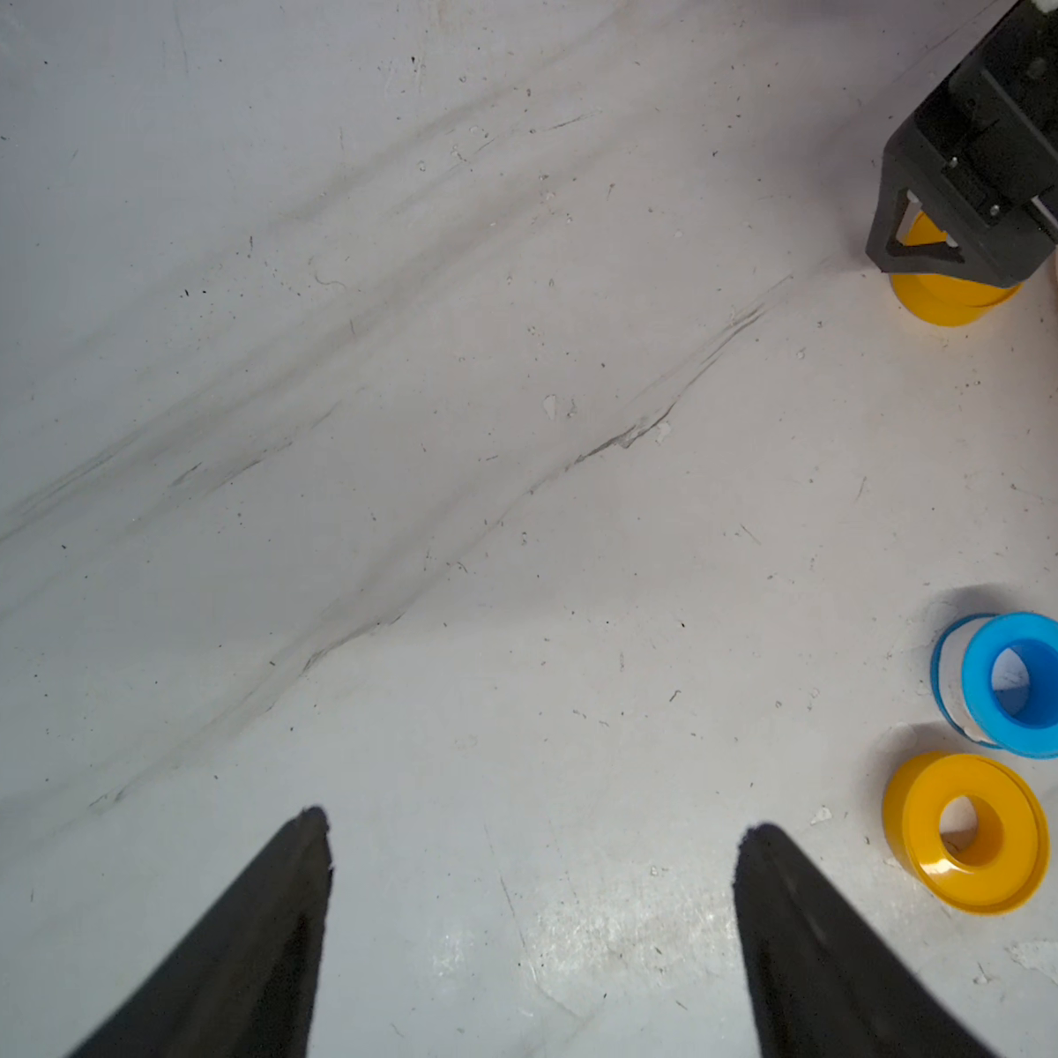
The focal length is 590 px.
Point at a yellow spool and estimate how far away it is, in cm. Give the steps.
Pixel: (987, 879)
Opposite edges: (921, 880), (1017, 775)
Size in the image = √((1017 - 921)² + (880 - 775)²) = 142 px
True size ≈ 5.6 cm
Distance = focal length × true size / size in the image = 590 × 5.6 / 142 = 23.3 cm
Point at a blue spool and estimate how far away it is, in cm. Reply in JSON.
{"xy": [1039, 725], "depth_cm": 23.9}
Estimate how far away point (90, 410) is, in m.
0.30
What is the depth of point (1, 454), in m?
0.30
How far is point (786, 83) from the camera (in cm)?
31.6
